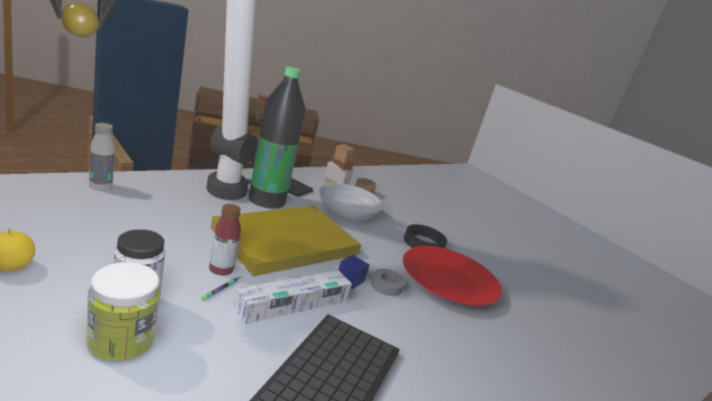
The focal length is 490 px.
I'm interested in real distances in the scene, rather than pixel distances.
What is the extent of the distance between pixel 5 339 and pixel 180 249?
0.308 meters

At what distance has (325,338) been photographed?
2.442 feet

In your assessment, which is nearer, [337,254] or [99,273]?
[99,273]

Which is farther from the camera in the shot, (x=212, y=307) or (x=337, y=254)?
(x=337, y=254)

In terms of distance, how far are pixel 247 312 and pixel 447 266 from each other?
1.628 feet

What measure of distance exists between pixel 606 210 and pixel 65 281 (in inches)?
56.46

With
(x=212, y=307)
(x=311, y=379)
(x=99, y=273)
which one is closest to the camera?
(x=99, y=273)

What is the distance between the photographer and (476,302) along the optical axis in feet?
3.115

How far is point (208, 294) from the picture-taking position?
78.4 cm

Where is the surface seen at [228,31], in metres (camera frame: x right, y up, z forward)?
(-0.245, 0.322, 0.949)

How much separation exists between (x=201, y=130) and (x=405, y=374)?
2.299 m

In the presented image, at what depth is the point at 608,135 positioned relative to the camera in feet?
4.896

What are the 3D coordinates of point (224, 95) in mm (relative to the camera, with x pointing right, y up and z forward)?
(-272, 216, 1024)

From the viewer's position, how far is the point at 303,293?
0.796 m

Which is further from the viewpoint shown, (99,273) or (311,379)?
(311,379)

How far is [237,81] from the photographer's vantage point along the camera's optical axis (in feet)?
3.264

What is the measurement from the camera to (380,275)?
944mm

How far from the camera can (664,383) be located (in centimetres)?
88.6

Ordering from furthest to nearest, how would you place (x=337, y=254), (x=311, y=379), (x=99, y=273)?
(x=337, y=254), (x=311, y=379), (x=99, y=273)

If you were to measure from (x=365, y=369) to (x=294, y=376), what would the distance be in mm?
106

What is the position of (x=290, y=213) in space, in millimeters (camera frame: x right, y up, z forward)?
(-142, -28, 1068)

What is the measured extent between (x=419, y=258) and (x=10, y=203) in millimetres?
783

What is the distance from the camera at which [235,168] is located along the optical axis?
43.28 inches
